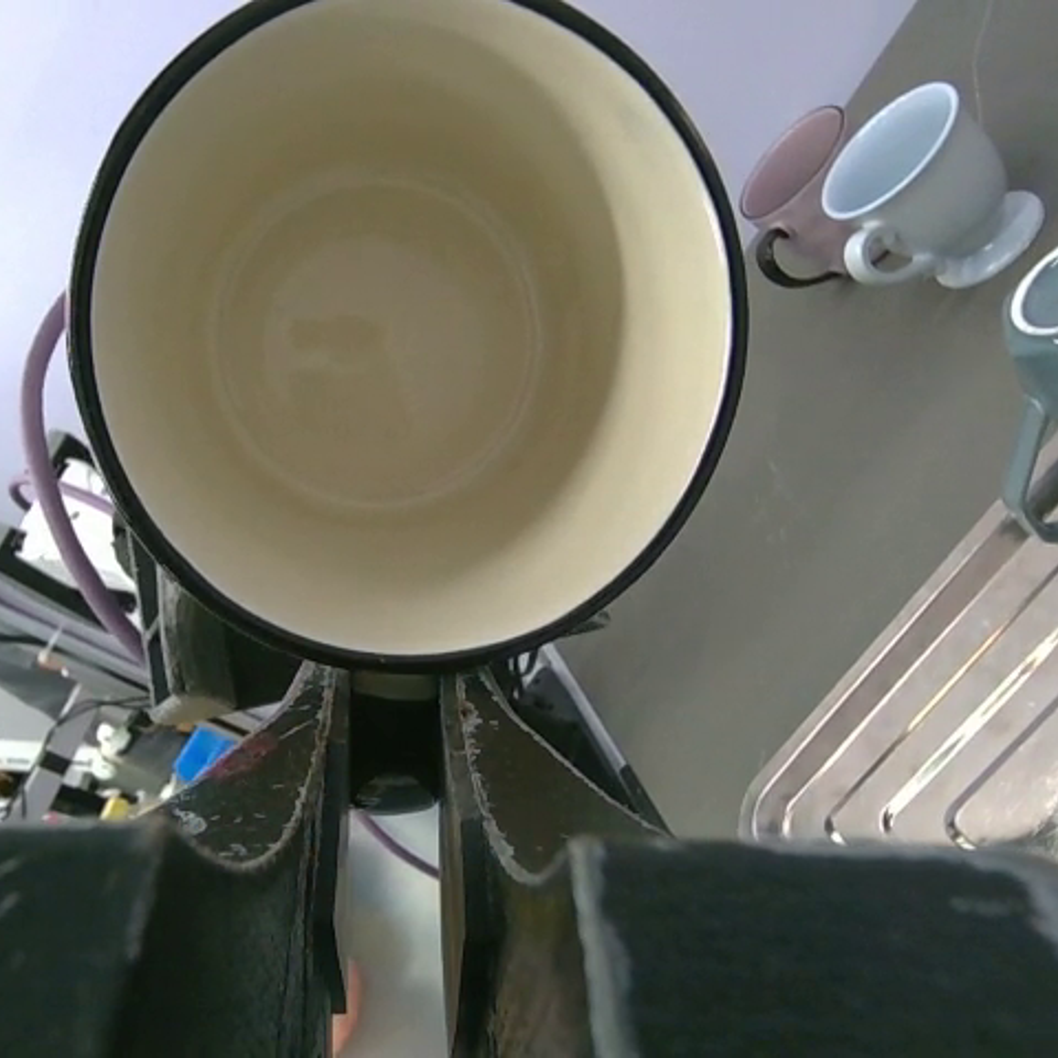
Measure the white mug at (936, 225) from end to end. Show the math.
True span ≈ 11.6 cm
Edges: (863, 128), (978, 281)
Apparent span = √((978 − 863)² + (281 − 128)²) = 191 px
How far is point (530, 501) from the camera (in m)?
0.14
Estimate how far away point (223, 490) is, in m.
0.13
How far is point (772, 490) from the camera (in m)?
0.59
